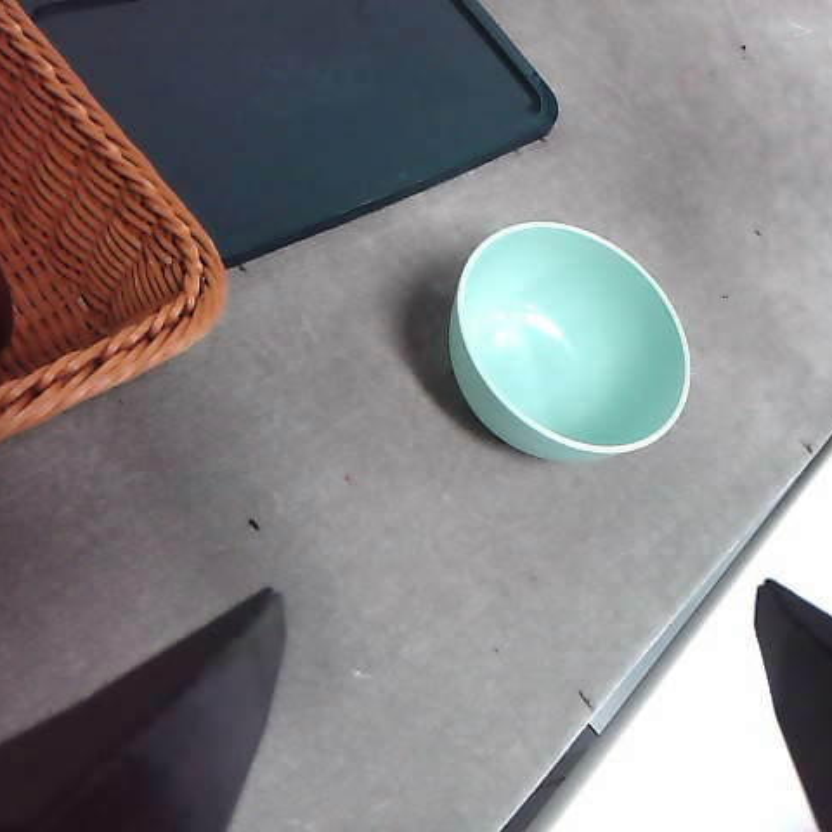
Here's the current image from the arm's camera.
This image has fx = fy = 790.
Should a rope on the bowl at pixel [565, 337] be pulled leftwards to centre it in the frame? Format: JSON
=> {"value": "yes"}
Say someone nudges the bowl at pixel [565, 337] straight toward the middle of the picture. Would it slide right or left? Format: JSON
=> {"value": "left"}
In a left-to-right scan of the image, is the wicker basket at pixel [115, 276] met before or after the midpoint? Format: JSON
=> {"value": "before"}
